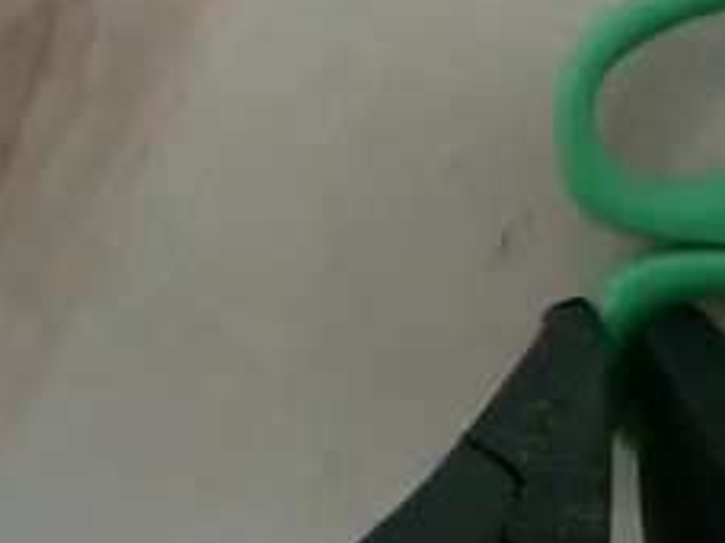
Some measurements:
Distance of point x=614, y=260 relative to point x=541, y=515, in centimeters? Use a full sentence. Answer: In the real scene, point x=541, y=515 and point x=614, y=260 are separated by 4.9 cm, point to point.
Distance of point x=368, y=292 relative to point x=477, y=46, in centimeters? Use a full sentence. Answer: In the real scene, point x=477, y=46 and point x=368, y=292 are separated by 2.8 cm, point to point.
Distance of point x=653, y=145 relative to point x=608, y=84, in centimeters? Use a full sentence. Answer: In the real scene, point x=608, y=84 and point x=653, y=145 are separated by 0.8 cm, point to point.
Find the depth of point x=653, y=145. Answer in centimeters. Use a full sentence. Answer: Point x=653, y=145 has a depth from the camera of 10.6 cm.
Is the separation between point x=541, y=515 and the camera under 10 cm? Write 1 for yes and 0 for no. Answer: 1
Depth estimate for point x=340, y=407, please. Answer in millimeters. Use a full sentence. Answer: The camera is separated from point x=340, y=407 by 113 mm.
